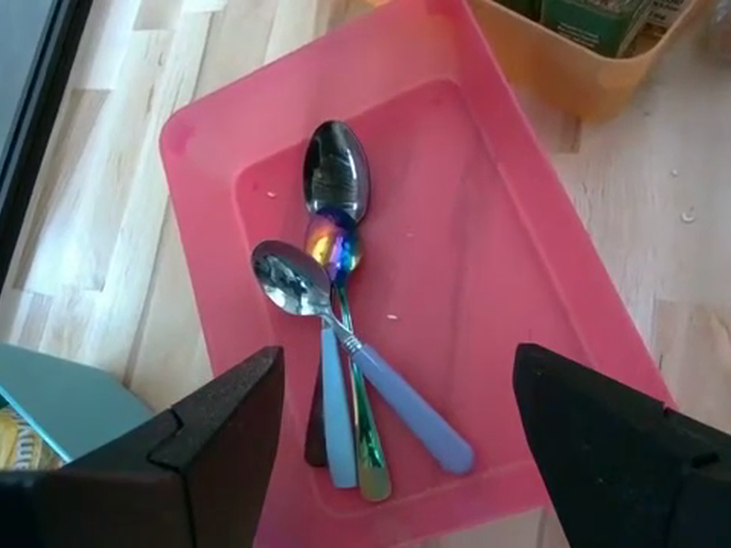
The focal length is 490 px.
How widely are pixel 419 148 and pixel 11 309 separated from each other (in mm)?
332

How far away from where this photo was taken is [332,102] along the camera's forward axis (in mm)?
313

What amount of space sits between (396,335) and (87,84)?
339 millimetres

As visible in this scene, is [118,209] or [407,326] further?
[118,209]

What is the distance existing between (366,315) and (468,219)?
83 mm

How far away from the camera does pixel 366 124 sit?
32.7cm

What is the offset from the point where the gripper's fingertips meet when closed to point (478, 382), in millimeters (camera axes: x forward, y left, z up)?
(163, -55, -40)

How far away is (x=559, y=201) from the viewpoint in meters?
0.230

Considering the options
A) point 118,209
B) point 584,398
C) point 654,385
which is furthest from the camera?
point 118,209

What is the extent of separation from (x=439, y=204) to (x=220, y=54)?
0.707 ft

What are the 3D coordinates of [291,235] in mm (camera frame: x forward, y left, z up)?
(323, 48, 25)

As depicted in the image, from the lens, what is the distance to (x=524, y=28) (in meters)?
0.249

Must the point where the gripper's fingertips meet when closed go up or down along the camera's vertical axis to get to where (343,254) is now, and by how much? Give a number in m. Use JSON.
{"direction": "up", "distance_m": 0.031}

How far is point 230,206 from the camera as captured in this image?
0.337 meters

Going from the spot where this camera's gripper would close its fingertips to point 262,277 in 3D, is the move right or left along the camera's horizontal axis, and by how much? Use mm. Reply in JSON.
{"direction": "left", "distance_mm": 66}

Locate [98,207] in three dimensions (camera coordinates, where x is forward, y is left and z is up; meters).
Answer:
(0.374, 0.206, 0.051)

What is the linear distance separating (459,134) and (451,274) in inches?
3.52

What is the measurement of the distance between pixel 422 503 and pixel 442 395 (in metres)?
0.058

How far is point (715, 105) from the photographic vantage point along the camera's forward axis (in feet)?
0.901

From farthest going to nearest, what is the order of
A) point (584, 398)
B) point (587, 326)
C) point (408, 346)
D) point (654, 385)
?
point (408, 346) → point (587, 326) → point (654, 385) → point (584, 398)

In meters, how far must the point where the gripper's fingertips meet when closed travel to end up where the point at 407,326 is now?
0.181

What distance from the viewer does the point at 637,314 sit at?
0.857ft

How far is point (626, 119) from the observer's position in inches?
11.23

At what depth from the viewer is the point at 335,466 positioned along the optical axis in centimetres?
27.0

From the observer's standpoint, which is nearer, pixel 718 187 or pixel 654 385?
pixel 654 385

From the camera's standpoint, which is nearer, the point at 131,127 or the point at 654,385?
the point at 654,385

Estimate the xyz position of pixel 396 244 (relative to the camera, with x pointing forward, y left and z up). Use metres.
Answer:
(0.303, -0.019, 0.018)
